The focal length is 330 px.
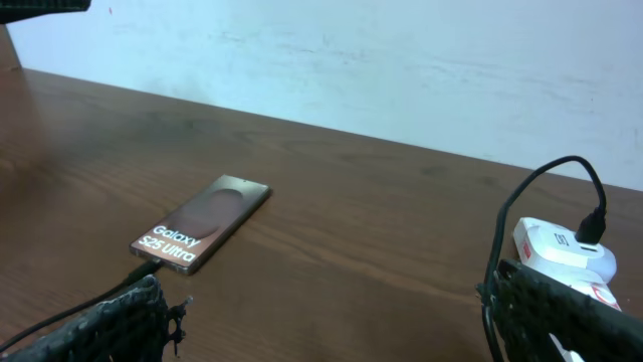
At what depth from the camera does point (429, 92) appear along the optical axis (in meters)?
0.559

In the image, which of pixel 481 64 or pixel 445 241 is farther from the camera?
pixel 481 64

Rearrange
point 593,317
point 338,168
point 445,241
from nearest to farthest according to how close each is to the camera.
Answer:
1. point 593,317
2. point 445,241
3. point 338,168

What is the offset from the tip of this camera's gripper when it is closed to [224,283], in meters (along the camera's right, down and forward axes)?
(-0.087, 0.061, 0.206)

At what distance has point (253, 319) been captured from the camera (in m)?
0.272

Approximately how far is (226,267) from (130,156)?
0.939ft

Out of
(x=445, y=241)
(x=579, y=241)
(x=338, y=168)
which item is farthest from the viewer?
(x=338, y=168)

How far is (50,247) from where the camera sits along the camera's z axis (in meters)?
0.324

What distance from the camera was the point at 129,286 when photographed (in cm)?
29.1

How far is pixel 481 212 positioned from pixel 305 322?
280 millimetres

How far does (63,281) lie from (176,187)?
0.537 feet

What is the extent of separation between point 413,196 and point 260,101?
37.2 centimetres

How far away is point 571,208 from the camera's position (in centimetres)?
44.5

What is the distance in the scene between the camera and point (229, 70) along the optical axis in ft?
2.116

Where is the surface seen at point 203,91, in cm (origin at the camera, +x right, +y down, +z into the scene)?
(-24.5, -18.7, 68.8)

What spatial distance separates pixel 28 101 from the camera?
64.8 cm

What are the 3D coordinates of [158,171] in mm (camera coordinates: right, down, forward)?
(-227, -11, 458)

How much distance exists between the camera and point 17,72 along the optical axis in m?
0.797

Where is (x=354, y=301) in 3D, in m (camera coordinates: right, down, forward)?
(0.032, 0.110, 0.294)

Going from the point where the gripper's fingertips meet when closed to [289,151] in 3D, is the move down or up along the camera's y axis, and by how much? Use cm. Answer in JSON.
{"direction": "up", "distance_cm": 8.1}

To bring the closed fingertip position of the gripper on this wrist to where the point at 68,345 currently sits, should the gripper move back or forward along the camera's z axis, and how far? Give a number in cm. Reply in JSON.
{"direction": "back", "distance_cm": 3.2}

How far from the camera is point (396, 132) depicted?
61.0cm

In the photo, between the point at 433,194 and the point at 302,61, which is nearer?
the point at 433,194

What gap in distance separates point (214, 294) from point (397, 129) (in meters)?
0.442

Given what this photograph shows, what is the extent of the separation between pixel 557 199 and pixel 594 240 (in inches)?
7.70

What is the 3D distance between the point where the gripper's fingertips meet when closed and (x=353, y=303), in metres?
0.213

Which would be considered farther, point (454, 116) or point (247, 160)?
point (454, 116)
